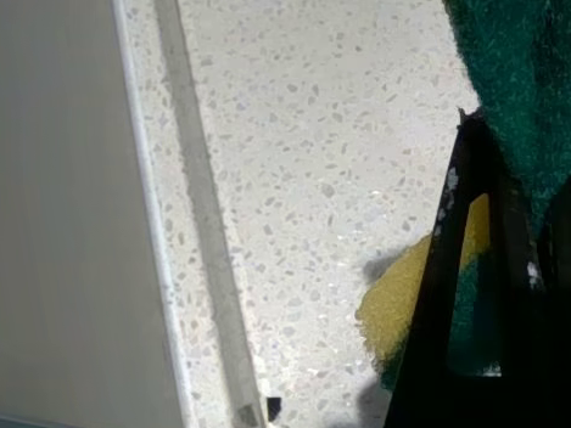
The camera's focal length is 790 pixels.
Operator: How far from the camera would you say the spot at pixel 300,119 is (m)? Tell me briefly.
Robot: I'd estimate 0.350m.
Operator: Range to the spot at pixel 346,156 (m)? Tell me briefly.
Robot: Around 0.340m.
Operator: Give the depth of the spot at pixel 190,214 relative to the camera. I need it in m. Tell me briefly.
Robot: 0.303m, roughly.
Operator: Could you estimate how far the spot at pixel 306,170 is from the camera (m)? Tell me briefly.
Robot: Roughly 0.341m from the viewpoint.
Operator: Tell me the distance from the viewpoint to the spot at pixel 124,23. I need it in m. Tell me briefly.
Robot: It's about 0.330m away.
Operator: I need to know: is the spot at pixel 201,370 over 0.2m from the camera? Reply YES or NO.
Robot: YES.
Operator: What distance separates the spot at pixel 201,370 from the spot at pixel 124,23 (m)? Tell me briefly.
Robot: My estimate is 0.142m.
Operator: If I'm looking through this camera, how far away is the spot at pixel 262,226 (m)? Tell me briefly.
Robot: 0.336m.
